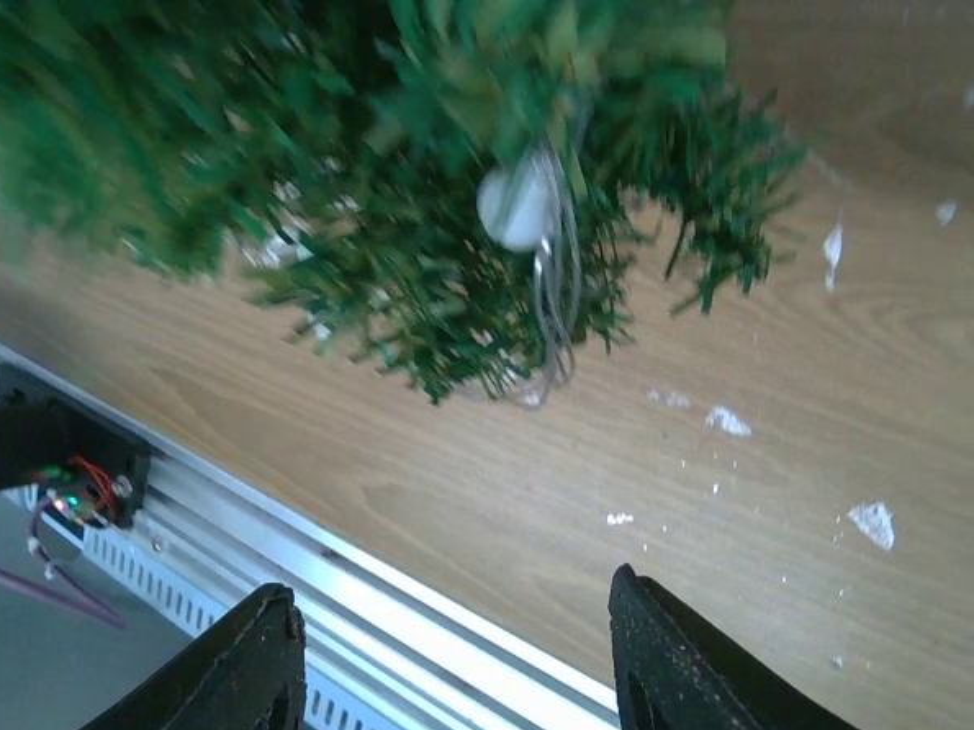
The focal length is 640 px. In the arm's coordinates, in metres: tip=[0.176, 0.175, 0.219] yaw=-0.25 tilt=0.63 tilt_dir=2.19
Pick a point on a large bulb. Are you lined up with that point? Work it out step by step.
Large bulb: pixel (518, 225)
Going straight down, the gripper lands at: (690, 440)
Gap right in the picture ~ 0.000 m
Gap up in the picture ~ 0.062 m
Picture right, in the arm's axes = (cos(yaw), sin(yaw)) = (cos(-0.25), sin(-0.25)) = (0.969, -0.247)
Picture up, in the arm's axes = (-sin(yaw), cos(yaw)) = (0.247, 0.969)
Move = gap right * picture right + gap up * picture up = 0.000 * (0.969, -0.247) + 0.062 * (0.247, 0.969) = (0.015, 0.060) m
Target = tip + move = (0.176, 0.175) + (0.015, 0.060) = (0.191, 0.235) m
Distance to move = sqrt(0.015**2 + 0.060**2) = 0.062 m
Lined up (within 0.02 m)? 0.062 >= 0.02, so no
